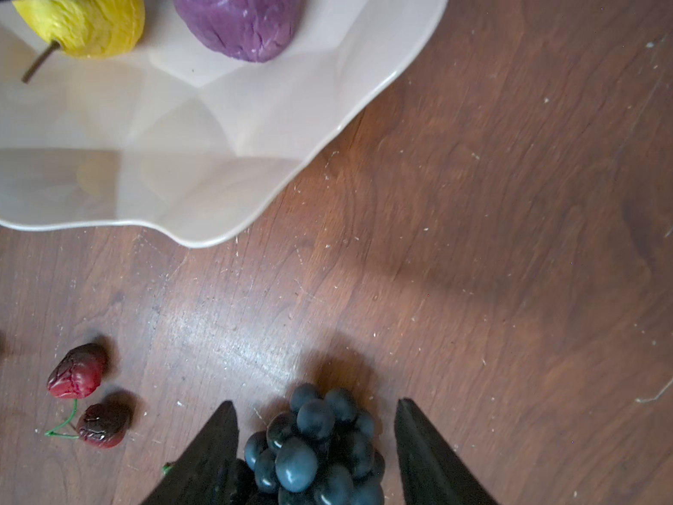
To aim the arm at the bowl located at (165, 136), jog it 82 mm to the left and 68 mm up.
The gripper's remaining advance to be level with the bowl is 111 mm.
